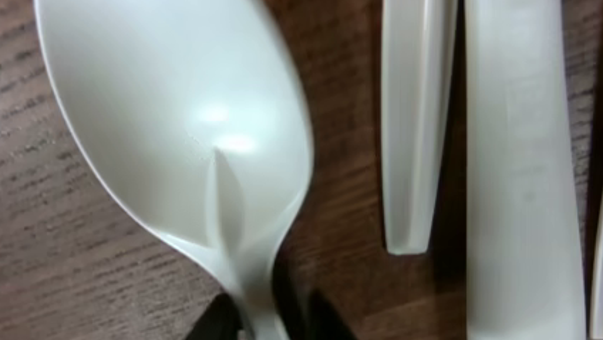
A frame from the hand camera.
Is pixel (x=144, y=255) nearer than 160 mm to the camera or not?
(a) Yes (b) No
a
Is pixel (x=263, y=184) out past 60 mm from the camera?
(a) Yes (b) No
a
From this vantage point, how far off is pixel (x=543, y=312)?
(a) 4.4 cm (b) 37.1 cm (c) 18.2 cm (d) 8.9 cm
d
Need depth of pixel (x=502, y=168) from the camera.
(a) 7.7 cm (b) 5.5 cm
a
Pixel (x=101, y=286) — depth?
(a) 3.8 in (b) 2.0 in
a
